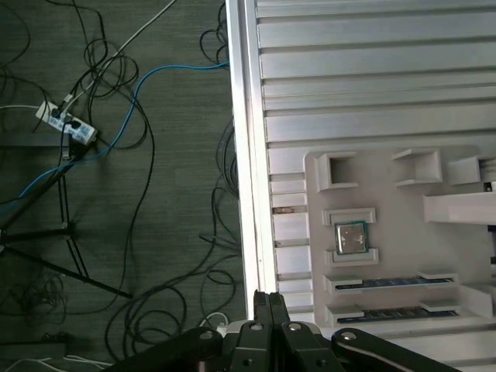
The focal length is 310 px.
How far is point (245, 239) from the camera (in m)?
0.367
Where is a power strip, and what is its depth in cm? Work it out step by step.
Location: (83, 133)
Endpoints: (39, 107), (93, 139)
Apparent size = √((93 − 39)² + (139 − 107)²) = 63 px
Real size ≈ 24.7 cm
Depth = focal length × real size ÷ apparent size = 310 × 24.7 ÷ 63 = 121.5 cm
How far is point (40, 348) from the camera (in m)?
1.160
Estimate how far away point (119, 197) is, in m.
1.219
